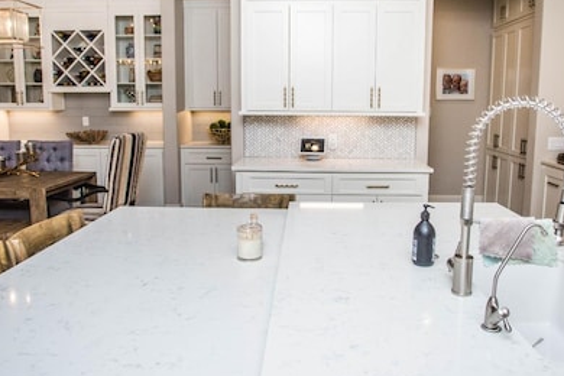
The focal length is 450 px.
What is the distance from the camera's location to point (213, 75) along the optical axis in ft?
16.4

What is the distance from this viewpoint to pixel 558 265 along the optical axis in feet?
4.82

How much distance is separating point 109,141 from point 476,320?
17.2 feet

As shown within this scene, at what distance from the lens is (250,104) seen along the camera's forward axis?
3875mm

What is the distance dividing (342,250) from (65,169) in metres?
3.67

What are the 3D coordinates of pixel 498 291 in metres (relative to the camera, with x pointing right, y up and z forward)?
(0.69, -0.32, 1.43)

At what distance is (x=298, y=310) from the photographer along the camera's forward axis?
1.14 meters

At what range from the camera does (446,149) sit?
5.78 metres

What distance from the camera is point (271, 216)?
7.26ft

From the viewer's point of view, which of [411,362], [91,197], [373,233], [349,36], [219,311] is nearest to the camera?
[411,362]

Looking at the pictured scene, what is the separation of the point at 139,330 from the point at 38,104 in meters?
5.17

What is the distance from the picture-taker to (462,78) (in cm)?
558

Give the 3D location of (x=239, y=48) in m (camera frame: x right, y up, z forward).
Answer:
(-0.37, 1.23, 3.92)

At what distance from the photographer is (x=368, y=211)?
6.96ft

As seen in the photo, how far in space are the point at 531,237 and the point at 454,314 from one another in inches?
17.6

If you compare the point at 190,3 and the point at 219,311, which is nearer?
the point at 219,311

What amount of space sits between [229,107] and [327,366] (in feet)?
14.3

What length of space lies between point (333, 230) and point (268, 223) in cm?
38

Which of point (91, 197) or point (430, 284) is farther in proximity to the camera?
point (91, 197)

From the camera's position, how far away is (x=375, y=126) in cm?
413

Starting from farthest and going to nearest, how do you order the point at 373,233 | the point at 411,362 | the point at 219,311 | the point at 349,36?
the point at 349,36 > the point at 373,233 > the point at 219,311 > the point at 411,362

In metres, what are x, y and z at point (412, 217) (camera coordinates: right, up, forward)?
(0.58, -0.13, 1.99)

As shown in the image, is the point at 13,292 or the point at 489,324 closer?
the point at 489,324
